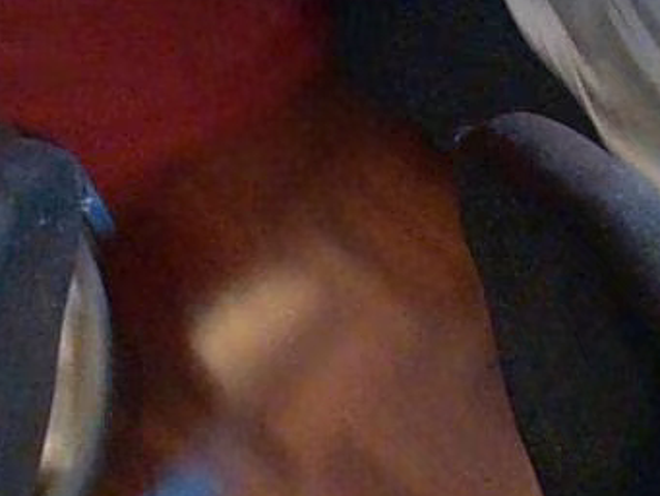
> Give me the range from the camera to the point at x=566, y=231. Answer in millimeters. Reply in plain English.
It's 74mm away.
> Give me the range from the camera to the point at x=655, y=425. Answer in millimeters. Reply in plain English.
It's 64mm away.
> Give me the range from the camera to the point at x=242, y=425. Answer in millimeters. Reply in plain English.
It's 621mm away.
